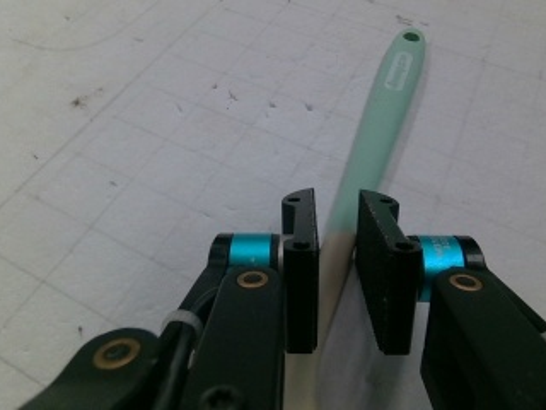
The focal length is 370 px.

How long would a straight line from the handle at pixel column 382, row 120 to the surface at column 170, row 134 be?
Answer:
7.8cm
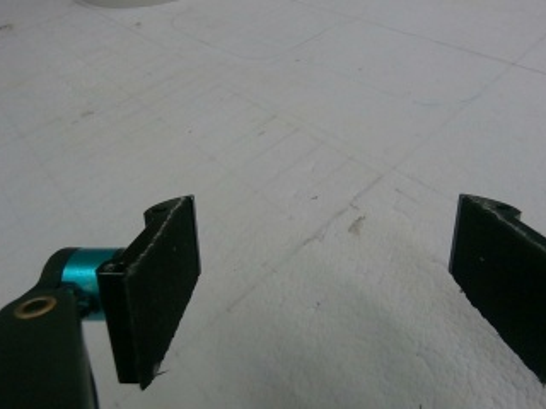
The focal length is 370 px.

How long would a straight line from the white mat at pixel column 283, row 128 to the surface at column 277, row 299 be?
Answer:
10.7cm
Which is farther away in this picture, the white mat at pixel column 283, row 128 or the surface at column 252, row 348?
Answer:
the white mat at pixel column 283, row 128
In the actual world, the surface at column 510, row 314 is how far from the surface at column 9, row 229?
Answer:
21.6cm
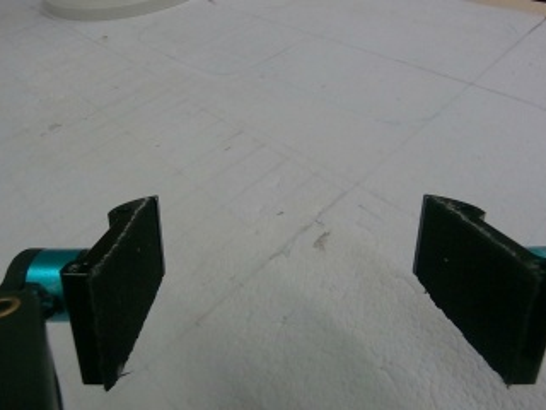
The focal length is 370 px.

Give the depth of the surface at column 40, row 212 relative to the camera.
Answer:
18.9cm
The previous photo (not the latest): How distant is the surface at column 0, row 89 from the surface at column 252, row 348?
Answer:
30.4cm
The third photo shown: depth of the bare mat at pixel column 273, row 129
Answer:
22.7cm
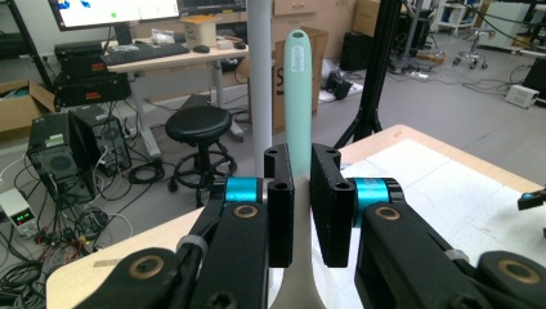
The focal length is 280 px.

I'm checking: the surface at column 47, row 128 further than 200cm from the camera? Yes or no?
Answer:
no
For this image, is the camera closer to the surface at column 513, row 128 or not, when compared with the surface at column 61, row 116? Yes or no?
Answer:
no
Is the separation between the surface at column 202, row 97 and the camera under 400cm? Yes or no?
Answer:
yes
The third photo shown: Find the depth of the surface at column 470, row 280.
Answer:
8.4cm
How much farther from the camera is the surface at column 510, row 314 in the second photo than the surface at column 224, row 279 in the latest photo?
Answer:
2.7cm
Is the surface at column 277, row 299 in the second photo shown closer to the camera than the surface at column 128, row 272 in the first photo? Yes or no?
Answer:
no
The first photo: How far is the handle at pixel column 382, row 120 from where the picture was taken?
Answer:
13.1cm
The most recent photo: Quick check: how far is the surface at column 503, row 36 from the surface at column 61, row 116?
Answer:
606.5cm
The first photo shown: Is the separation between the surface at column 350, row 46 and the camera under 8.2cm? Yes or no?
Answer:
no
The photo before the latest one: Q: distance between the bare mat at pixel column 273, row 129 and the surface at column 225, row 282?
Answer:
10.9cm
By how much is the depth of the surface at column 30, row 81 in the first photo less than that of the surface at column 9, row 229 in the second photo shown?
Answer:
3.4cm
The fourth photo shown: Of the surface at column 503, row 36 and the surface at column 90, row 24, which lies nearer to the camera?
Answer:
the surface at column 90, row 24
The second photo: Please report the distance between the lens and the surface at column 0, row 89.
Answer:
30.0cm
